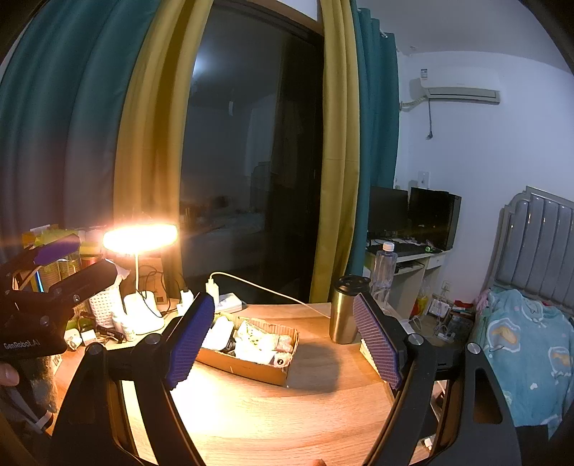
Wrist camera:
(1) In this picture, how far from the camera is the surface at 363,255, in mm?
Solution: 1187
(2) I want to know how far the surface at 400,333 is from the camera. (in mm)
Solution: 82
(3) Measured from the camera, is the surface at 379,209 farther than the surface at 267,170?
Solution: yes
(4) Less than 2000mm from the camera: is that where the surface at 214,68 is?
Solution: yes
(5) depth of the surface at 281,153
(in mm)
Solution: 1112
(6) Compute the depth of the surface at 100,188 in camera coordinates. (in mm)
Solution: 577
